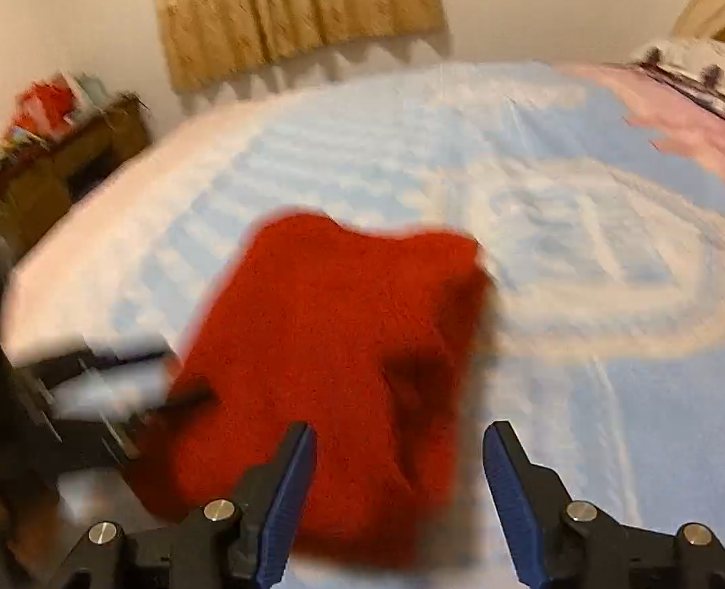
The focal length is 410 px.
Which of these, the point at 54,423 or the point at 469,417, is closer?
the point at 54,423

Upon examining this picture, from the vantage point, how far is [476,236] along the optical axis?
1.202 ft

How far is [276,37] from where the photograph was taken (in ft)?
5.794

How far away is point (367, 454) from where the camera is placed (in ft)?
0.578

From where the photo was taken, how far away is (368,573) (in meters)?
0.153

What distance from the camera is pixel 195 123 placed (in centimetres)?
126.1

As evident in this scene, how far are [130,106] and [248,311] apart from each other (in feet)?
8.046

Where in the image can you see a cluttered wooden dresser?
(51, 158)

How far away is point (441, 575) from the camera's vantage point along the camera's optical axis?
146 mm

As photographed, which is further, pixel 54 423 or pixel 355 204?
pixel 355 204

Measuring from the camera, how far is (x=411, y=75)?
42.30 inches

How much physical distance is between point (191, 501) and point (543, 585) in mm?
181

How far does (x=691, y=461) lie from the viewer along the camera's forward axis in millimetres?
150

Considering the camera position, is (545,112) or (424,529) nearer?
(424,529)

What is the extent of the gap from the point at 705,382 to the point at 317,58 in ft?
7.154

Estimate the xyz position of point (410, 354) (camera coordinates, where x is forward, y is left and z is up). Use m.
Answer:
(0.217, -0.025, -0.032)

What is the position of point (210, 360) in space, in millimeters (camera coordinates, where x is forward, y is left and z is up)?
(245, 95, -40)

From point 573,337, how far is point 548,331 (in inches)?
0.71
